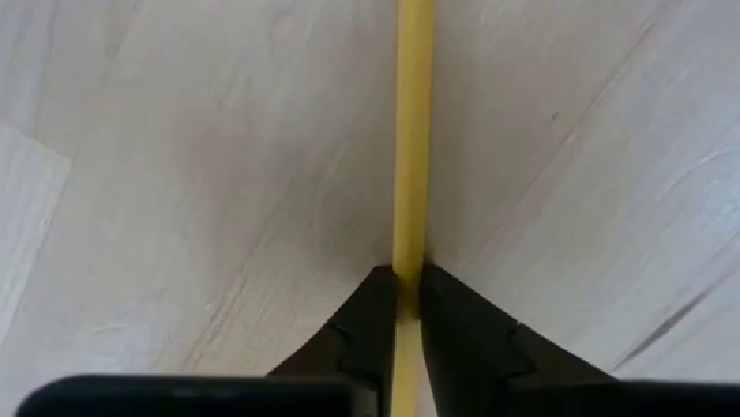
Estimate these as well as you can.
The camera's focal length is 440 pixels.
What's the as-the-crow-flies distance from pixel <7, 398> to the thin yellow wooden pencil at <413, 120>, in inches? 5.2 inches
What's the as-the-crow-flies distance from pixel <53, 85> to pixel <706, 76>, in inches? 5.0 inches
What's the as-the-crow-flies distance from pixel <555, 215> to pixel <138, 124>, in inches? 3.5 inches
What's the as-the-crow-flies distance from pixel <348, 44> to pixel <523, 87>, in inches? 1.4 inches
